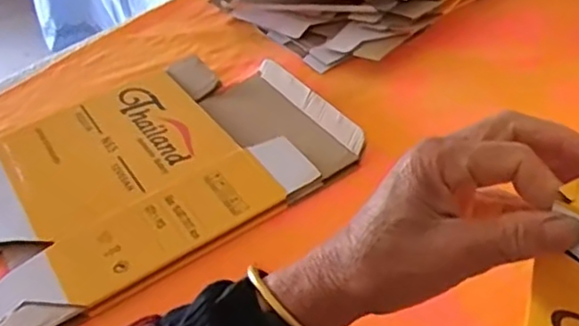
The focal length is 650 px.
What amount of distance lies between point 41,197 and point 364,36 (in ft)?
1.21

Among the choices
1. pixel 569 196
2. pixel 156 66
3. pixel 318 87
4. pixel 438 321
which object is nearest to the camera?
pixel 569 196

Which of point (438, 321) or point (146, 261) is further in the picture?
point (146, 261)

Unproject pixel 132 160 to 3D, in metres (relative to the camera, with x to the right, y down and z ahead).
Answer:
(-0.147, -0.003, 0.632)

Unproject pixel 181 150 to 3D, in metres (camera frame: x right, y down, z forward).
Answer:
(-0.101, -0.012, 0.631)

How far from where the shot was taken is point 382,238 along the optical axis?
0.28 meters

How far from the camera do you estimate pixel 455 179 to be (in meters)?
0.28

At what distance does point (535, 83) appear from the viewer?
0.64 m

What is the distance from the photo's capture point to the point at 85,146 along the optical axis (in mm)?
662

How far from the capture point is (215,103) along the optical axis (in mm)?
708

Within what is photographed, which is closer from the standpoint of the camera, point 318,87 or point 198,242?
point 198,242

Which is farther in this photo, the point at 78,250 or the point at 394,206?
the point at 78,250

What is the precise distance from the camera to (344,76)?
0.70 meters

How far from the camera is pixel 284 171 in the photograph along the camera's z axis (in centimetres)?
60.6

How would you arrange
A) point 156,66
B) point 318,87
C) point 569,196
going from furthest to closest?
1. point 156,66
2. point 318,87
3. point 569,196

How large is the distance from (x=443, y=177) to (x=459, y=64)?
412mm

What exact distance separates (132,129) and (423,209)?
1.464 feet

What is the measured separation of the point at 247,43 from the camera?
0.80 meters

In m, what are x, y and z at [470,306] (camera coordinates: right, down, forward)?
(0.132, 0.105, 0.463)

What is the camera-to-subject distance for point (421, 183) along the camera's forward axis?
278mm

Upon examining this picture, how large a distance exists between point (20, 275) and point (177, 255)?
12.8cm

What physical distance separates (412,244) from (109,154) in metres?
0.44

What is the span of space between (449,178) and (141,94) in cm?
50.2
